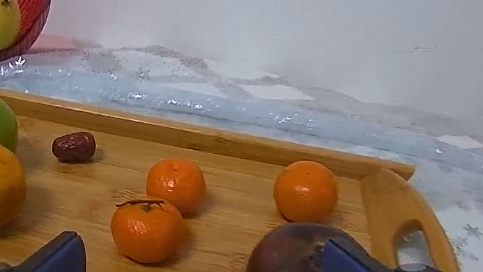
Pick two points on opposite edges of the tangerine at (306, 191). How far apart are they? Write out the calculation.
Actual size ~ 4.0 cm
Edges: (273, 191), (337, 191)
Size in the image = 337 - 273 = 64 px
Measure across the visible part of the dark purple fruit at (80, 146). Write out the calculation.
Actual size ~ 3.1 cm
Edges: (53, 152), (95, 144)
Size in the image = sqrt((95 - 53)**2 + (152 - 144)**2) = 43 px
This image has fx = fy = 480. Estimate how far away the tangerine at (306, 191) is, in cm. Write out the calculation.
Distance = focal length * actual size / size in the image = 480 * 4.0 / 64 = 30.0 cm
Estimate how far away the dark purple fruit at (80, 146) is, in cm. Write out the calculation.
Distance = focal length * actual size / size in the image = 480 * 3.1 / 43 = 34.6 cm
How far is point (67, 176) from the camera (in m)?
0.319
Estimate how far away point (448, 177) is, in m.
0.409
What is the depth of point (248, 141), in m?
0.364
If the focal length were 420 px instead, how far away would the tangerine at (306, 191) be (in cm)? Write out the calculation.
Distance = focal length * actual size / size in the image = 420 * 4.0 / 64 = 26.2 cm
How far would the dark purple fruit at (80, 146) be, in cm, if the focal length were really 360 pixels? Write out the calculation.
Distance = focal length * actual size / size in the image = 360 * 3.1 / 43 = 26.0 cm
